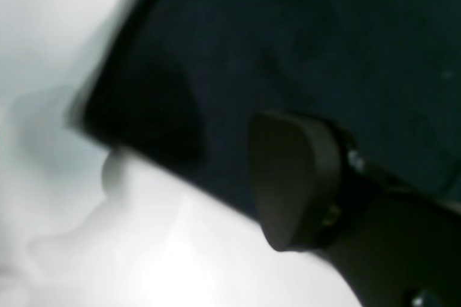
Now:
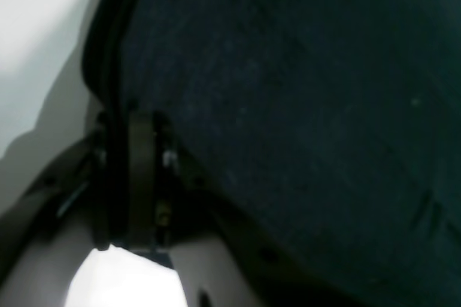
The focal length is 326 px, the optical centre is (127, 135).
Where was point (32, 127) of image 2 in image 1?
[81, 85]
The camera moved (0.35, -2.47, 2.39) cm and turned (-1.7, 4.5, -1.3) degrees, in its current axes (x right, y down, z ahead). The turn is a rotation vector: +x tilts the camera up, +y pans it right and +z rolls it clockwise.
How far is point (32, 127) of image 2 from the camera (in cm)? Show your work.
Match in image 1: (81, 85)
Lens distortion: small
Without the rotation = (81, 85) rotated by (1.7, -4.5, 1.3) degrees = (56, 73)
Disparity in y = 73 - 127 = -54 px
Pixels from centre = 73 - 135 = -62 px
Depth = (focal length * move down - pixels from centre * move ahead) / disparity = (326 * (-2.47) - (-62) * 2.39) / (-54) = (-805.22 - (-148.18)) / (-54) = -657.04 / (-54) = 12.2 cm
